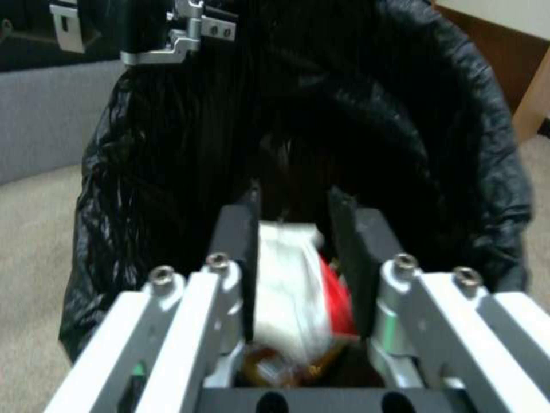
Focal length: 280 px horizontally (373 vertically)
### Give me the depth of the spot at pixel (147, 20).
7.1 inches

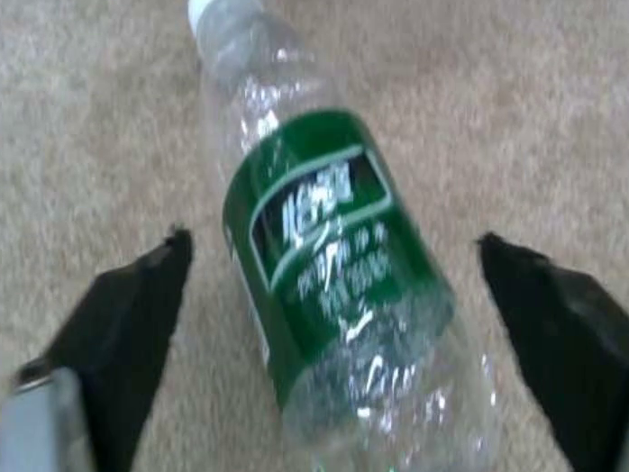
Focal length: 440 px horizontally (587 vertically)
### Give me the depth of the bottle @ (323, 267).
4.2 inches

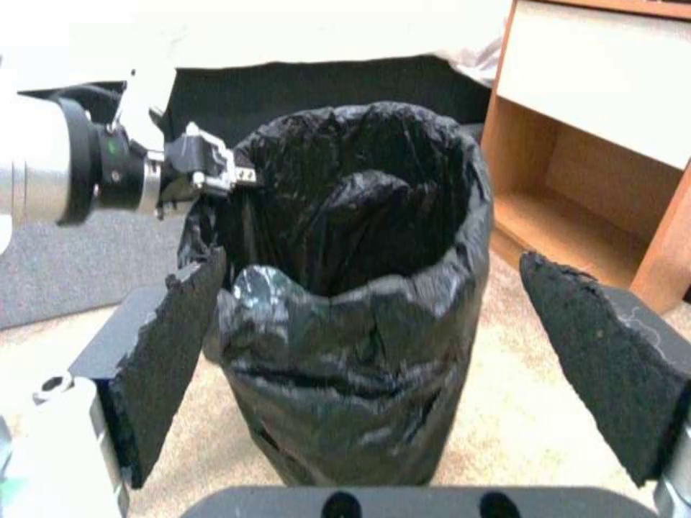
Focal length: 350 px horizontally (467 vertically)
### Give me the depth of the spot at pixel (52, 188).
9.1 inches

